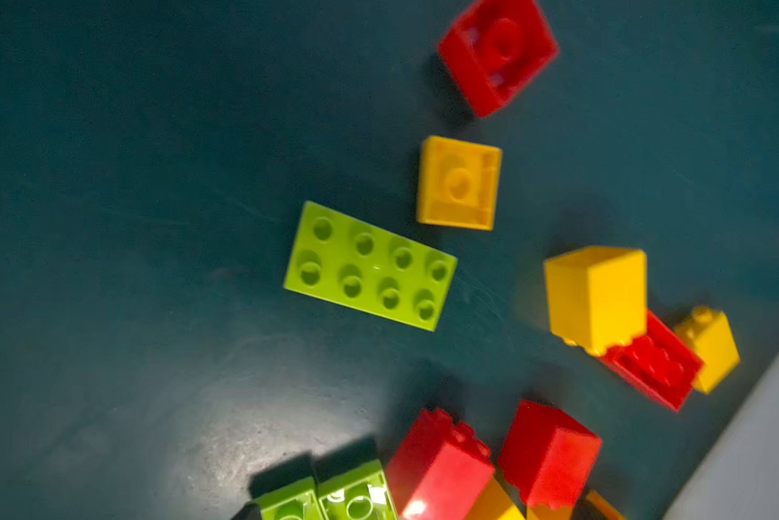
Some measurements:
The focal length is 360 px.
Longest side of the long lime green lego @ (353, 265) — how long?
62mm
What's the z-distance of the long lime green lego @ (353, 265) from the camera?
135mm
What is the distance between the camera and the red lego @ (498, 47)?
136mm
